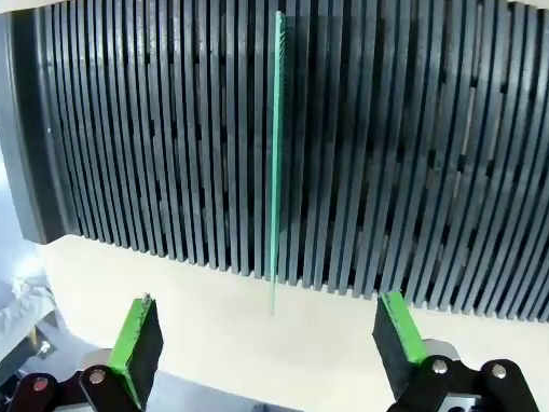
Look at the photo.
am i right that the spot at (39, 166) is further from camera than the spot at (515, 216)
[A] No [B] Yes
Answer: B
Please tell me the depth of the rack at (443, 146) as seen from the camera.
[A] 31.6 cm [B] 18.1 cm [C] 6.0 cm [D] 10.4 cm
Answer: B
What is the true 3D distance from the spot at (333, 120) to the spot at (515, 216)?
[A] 5.4 cm [B] 2.6 cm [C] 1.3 cm [D] 11.2 cm
Answer: D
Let me know the depth of the spot at (519, 284).
[A] 7.2 cm [B] 20.2 cm [C] 12.1 cm
Answer: B
How far from the camera would you say the spot at (360, 67) is?
[A] 28.5 cm [B] 17.8 cm [C] 11.2 cm
Answer: B
Depth of the spot at (333, 120) from the viewer?
[A] 31.9 cm [B] 19.3 cm
Answer: B
From where this photo was taken, how far away is the spot at (106, 21)?
[A] 10.3 cm [B] 20.4 cm [C] 5.2 cm
Answer: B
How far is the spot at (261, 162) from me, looking through this camera?
[A] 35.0 cm [B] 21.4 cm
Answer: B
